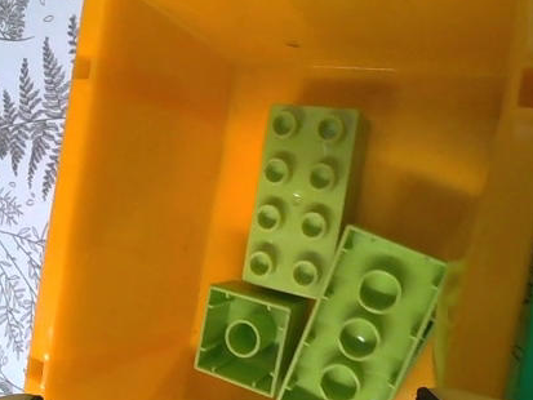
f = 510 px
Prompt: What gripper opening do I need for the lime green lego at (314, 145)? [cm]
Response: about 3.0 centimetres

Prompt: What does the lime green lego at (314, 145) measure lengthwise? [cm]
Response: about 6.3 centimetres

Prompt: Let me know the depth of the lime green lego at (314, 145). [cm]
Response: about 16.9 centimetres

